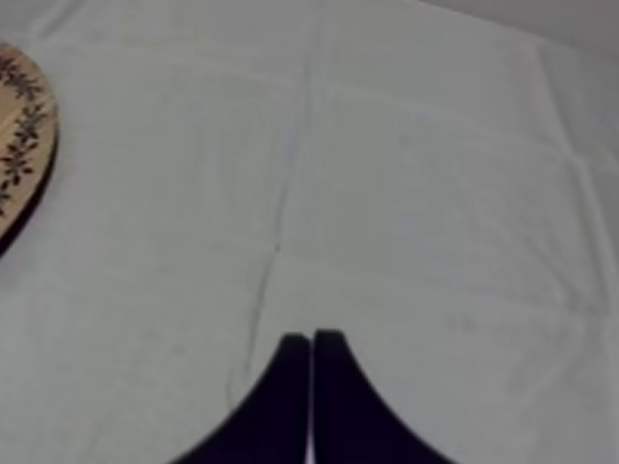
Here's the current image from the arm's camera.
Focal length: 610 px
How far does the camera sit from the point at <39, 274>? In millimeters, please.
About 301 millimeters
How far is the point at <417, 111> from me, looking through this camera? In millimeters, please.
About 463 millimeters
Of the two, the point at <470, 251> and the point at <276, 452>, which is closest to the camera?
The point at <276, 452>
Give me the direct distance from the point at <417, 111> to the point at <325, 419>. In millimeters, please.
About 406 millimeters
